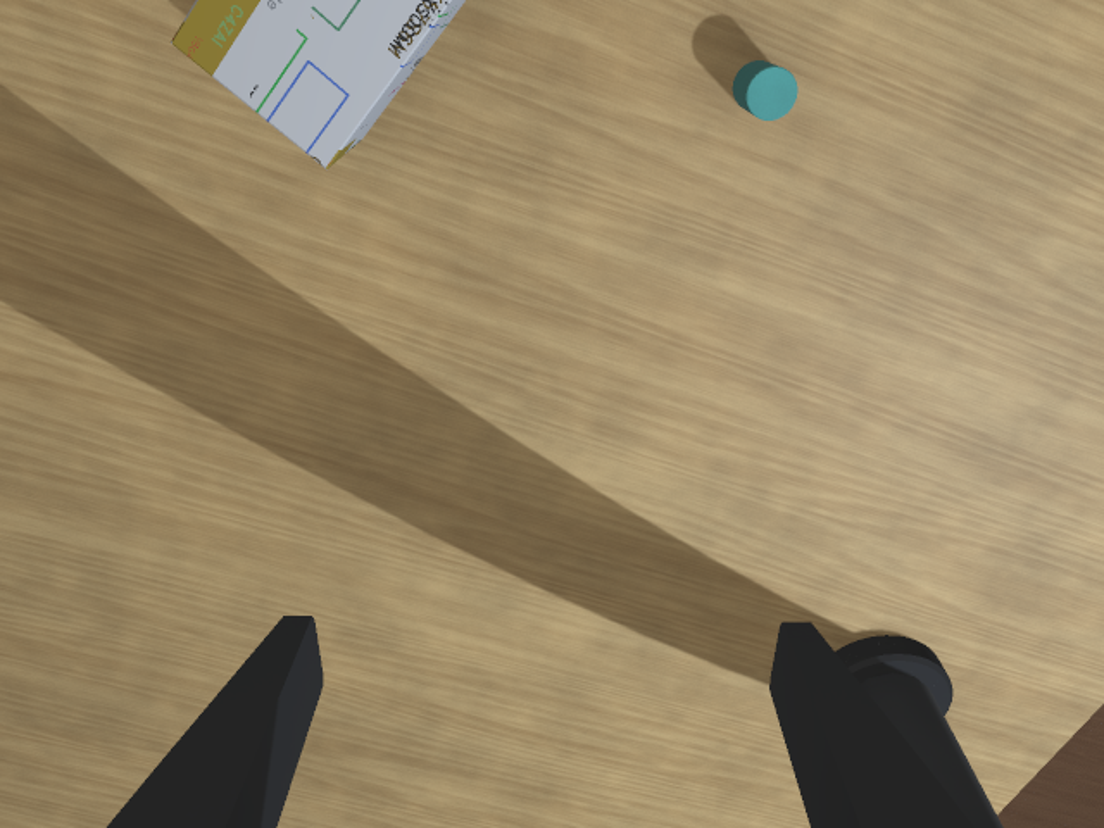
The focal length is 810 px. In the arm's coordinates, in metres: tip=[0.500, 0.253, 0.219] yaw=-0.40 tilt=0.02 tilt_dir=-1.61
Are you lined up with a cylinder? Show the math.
Cylinder: pixel (765, 90)
Going straight down, the gripper lands at: (548, 198)
Error right in the picture ≈ 0.092 m
Error up in the picture ≈ 0.054 m
Picture right, in the arm's axes = (cos(yaw), sin(yaw)) = (cos(-0.40), sin(-0.40)) = (0.921, -0.389)
Picture up, in the arm's axes = (-sin(yaw), cos(yaw)) = (0.389, 0.921)
Move = error right * picture right + error up * picture up = 0.092 * (0.921, -0.389) + 0.054 * (0.389, 0.921) = (0.106, 0.014) m
Target = tip + move = (0.500, 0.253) + (0.106, 0.014) = (0.606, 0.267) m
Length of the move = sqrt(0.106^2 + 0.014^2) = 0.107 m
Lined up (within 0.02 m)? 0.107 >= 0.02, so no
